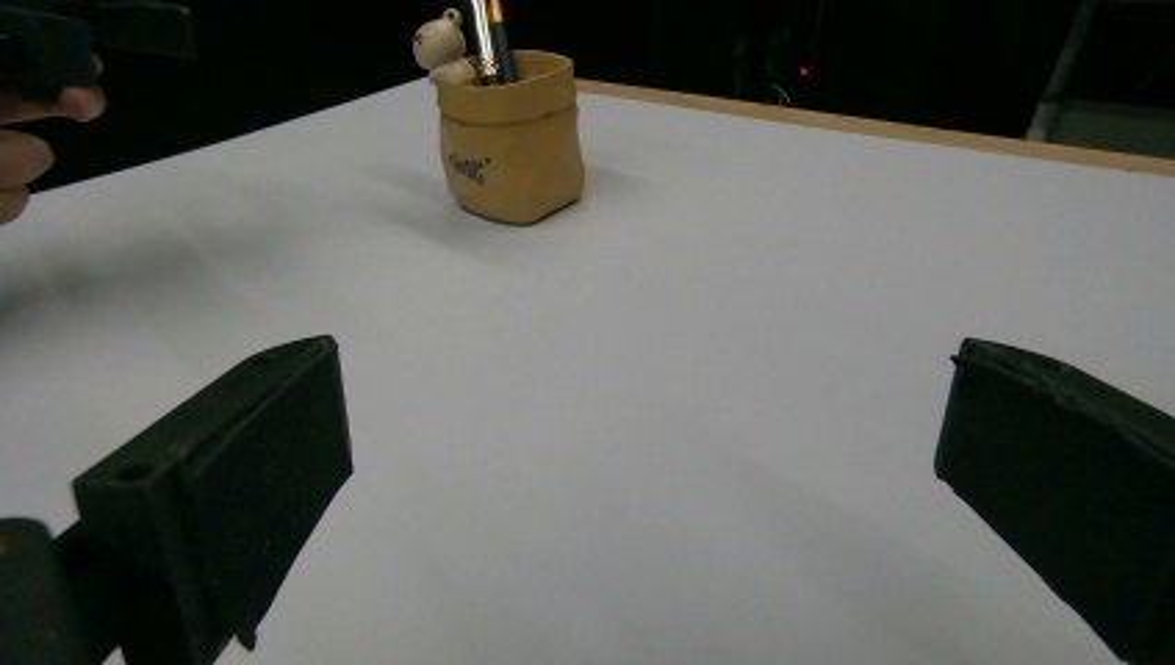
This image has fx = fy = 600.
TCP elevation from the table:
7.6 centimeters.
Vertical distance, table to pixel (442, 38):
9.3 centimeters.
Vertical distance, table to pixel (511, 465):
0.0 centimeters.
